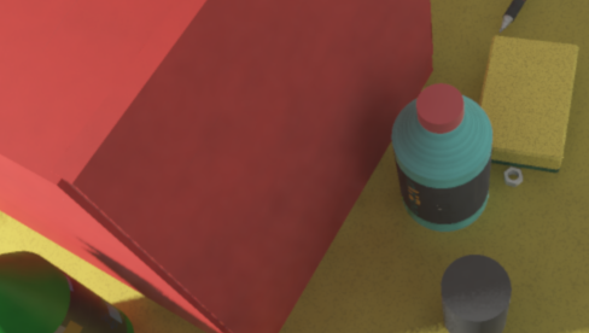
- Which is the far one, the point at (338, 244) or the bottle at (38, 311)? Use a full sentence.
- Depth comparison of the point at (338, 244) and the bottle at (38, 311): the farther is the point at (338, 244).
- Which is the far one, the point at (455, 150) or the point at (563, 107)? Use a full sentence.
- Depth comparison of the point at (455, 150) and the point at (563, 107): the farther is the point at (563, 107).
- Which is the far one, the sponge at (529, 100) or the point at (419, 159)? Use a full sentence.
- Depth comparison of the sponge at (529, 100) and the point at (419, 159): the farther is the sponge at (529, 100).
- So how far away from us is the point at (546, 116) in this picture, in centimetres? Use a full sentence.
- The point at (546, 116) appears at a camera distance of 59.5 centimetres.
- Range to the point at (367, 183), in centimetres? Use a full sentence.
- From the viewpoint of this photo, the point at (367, 183) is 62.8 centimetres away.
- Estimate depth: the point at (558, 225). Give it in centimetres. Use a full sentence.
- The estimated depth of the point at (558, 225) from the camera is 58.2 centimetres.
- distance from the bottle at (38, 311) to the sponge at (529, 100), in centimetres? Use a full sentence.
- The sponge at (529, 100) lies at a distance from the bottle at (38, 311) of about 39.1 centimetres.
